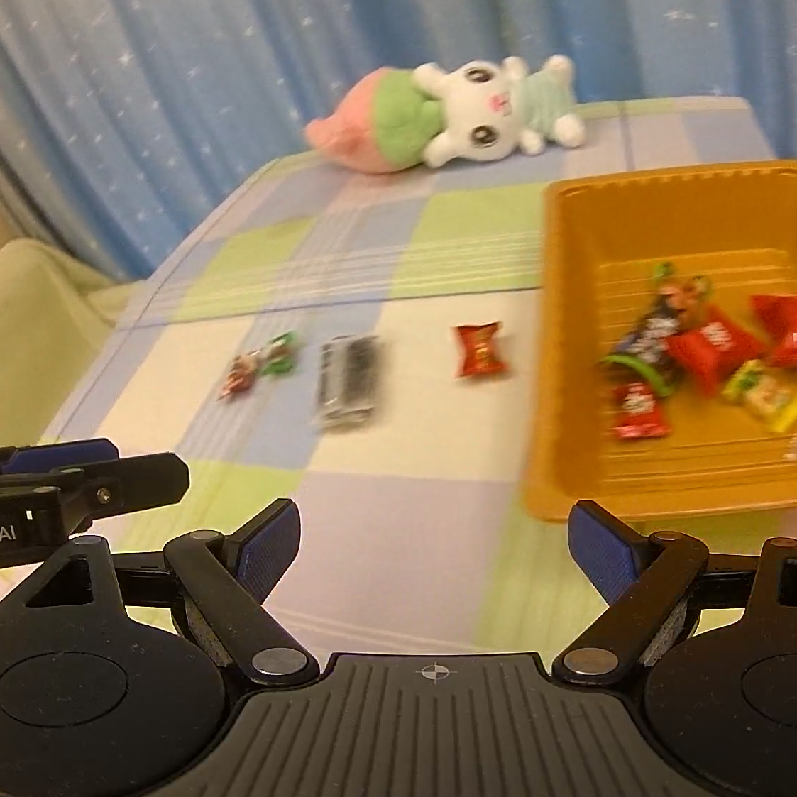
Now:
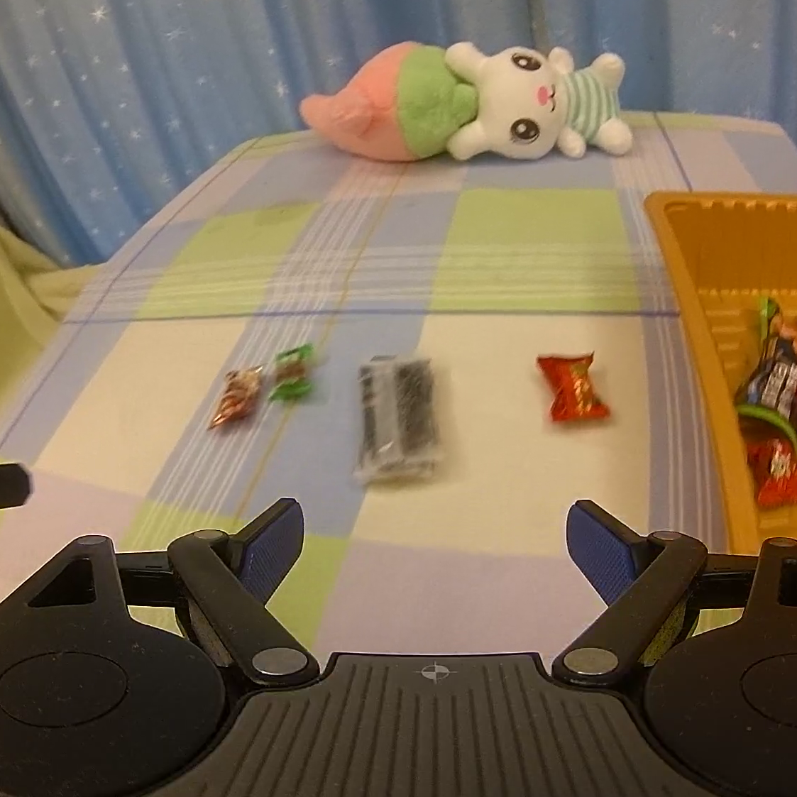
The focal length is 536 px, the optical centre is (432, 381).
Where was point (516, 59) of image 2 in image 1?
[470, 73]
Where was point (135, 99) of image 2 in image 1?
[167, 131]
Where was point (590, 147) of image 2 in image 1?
[549, 143]
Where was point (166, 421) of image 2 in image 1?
[189, 398]
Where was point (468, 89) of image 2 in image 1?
[433, 105]
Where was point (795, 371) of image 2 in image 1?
[669, 323]
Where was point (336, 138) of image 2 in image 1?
[333, 158]
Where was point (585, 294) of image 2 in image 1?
[510, 274]
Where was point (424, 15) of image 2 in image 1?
[411, 35]
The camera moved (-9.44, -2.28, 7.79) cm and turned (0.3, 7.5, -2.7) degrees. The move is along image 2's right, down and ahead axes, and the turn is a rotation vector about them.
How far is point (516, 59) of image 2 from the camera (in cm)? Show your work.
Same point in image 1: (470, 73)
Lens distortion: too large to triangulate
Depth by eye ~ 45.9 cm
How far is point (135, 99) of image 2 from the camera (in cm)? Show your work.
Same point in image 1: (167, 131)
Lens distortion: too large to triangulate
Depth by eye ~ 77.9 cm
